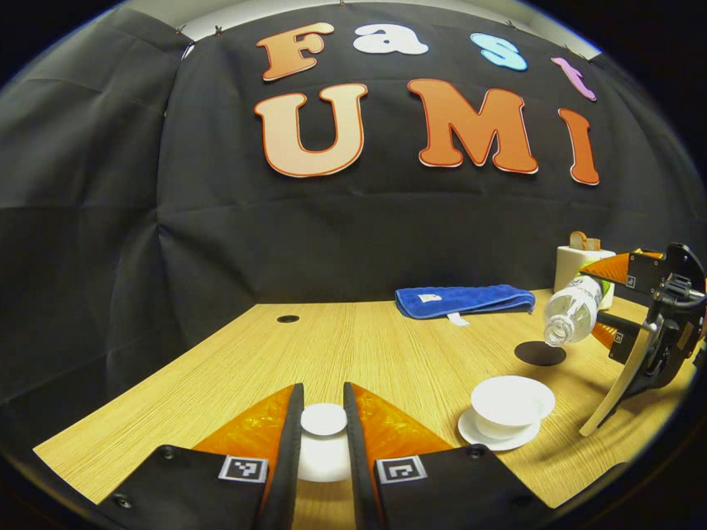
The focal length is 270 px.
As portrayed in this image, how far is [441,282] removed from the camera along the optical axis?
0.693 metres

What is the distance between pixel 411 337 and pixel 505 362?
0.199 meters

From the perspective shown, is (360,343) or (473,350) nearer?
(473,350)

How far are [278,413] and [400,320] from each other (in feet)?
1.715

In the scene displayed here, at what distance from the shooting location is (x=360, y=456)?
0.235ft

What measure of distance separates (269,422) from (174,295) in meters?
0.705

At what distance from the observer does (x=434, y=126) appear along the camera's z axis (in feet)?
1.870

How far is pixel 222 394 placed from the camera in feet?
0.905

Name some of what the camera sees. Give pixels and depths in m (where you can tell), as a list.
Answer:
- teacup lid [324,419]: 0.101 m
- dark coaster [541,354]
- worktop [370,345]: 0.469 m
- blue towel [465,300]: 0.621 m
- water bottle [570,311]

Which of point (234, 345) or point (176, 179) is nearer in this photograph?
point (234, 345)

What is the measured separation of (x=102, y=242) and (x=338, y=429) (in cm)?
62.5

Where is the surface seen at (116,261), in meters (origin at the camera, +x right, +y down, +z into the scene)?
(-0.535, -0.016, 0.421)

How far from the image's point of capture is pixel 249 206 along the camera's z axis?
0.642 meters

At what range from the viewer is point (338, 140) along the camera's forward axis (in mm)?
601

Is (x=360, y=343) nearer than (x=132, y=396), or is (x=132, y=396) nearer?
(x=132, y=396)

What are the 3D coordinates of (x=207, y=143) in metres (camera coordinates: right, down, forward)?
(-0.393, -0.394, 0.581)

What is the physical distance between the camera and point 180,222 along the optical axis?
23.32 inches

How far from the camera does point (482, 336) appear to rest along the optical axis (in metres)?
0.461
